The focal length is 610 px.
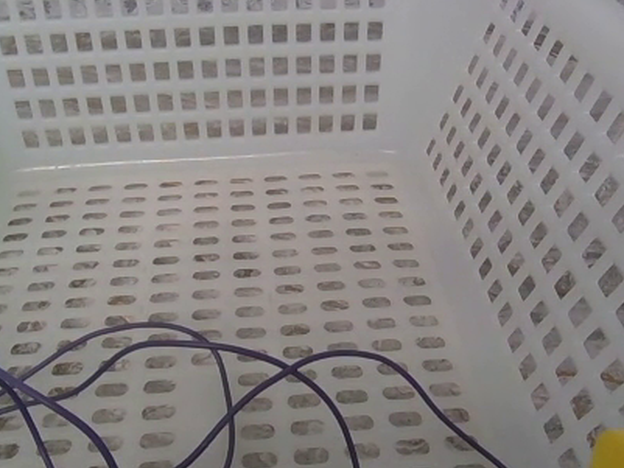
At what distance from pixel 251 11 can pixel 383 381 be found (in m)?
0.159

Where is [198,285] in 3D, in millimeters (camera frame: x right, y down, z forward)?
(-44, 20, 231)

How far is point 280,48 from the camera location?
0.262m

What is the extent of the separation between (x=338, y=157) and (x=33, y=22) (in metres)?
0.143

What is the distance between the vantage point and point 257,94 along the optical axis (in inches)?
10.85

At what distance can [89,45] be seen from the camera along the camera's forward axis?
0.254m

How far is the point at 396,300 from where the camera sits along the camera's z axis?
22.9 cm

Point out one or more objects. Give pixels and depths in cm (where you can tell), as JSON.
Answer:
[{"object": "white basket", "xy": [189, 33], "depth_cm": 25.7}, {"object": "dark purplish cable", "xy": [227, 391]}]

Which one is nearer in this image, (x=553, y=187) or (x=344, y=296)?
(x=553, y=187)

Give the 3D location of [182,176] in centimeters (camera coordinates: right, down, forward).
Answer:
(-5.9, -2.6, 27.5)

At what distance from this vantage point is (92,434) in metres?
0.181

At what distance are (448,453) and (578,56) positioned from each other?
127 millimetres

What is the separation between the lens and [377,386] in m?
0.202

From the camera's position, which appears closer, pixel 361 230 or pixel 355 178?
pixel 361 230

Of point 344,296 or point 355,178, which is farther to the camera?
point 355,178

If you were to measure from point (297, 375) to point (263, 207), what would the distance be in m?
0.086

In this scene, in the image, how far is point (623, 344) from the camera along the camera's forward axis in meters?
0.160

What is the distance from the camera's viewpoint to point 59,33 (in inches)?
9.80
